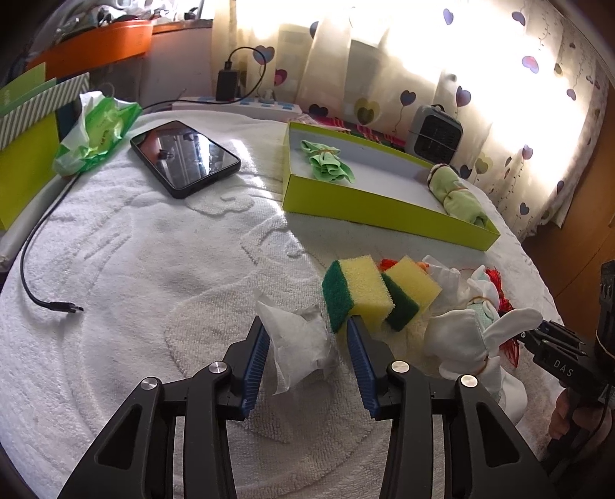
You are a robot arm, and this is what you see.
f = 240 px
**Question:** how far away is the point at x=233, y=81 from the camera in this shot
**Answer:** Looks like 13.1 inches.

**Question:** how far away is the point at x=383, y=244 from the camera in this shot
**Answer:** Looks like 8.0 inches.

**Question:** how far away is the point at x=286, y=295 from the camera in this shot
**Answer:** Looks like 5.8 inches.

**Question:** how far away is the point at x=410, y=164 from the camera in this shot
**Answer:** Looks like 12.2 inches.

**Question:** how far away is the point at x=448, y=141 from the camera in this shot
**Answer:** Looks like 15.2 inches.

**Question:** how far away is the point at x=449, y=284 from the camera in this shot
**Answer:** Looks like 6.4 inches.

